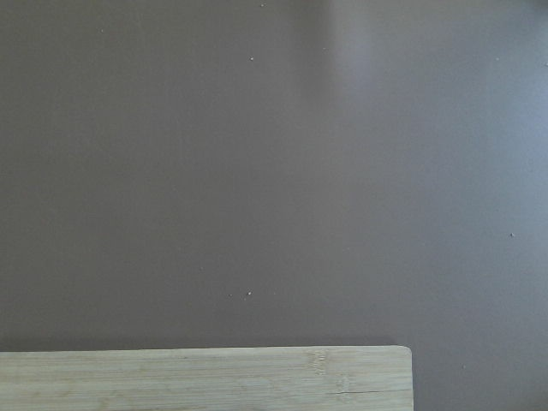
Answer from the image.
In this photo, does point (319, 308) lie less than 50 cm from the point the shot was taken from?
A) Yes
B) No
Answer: A
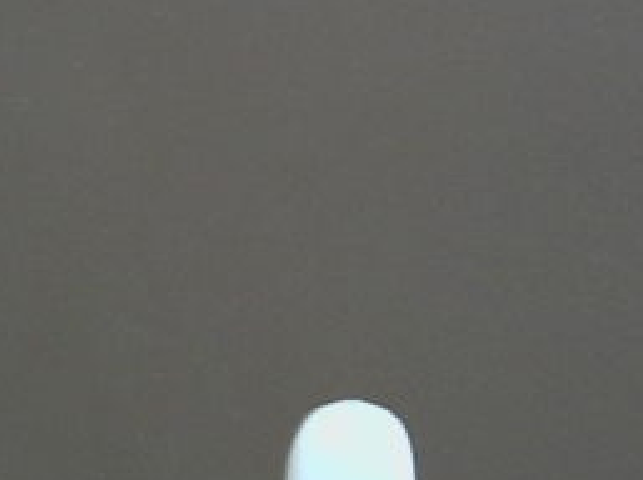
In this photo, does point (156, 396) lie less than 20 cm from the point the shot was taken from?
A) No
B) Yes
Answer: A
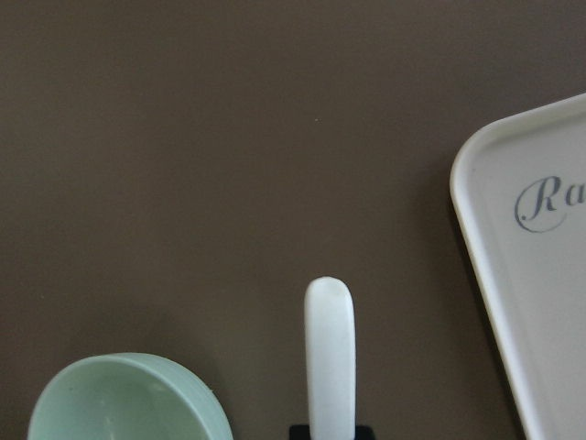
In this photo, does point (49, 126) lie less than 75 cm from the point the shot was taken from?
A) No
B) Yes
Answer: B
